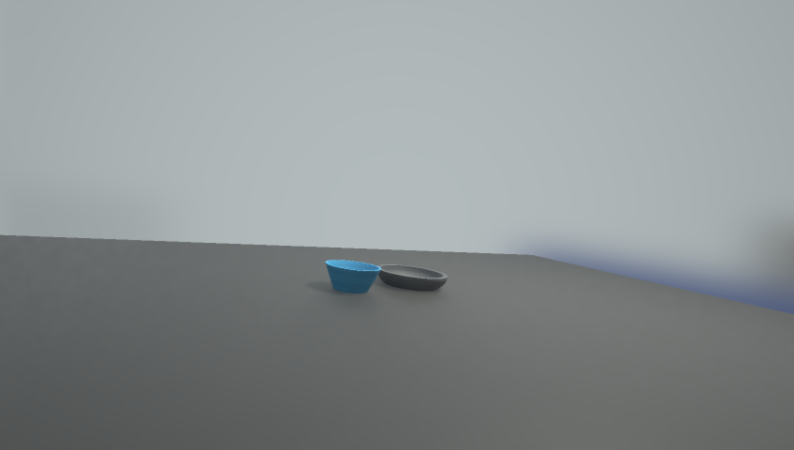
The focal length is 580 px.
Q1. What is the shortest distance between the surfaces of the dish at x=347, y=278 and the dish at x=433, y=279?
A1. Roughly 2.7 centimeters.

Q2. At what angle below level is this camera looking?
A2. Roughly 4 degrees.

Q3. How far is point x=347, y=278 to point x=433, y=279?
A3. Roughly 10.7 centimeters.

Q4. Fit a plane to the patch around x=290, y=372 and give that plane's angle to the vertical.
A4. Roughly 90 degrees.

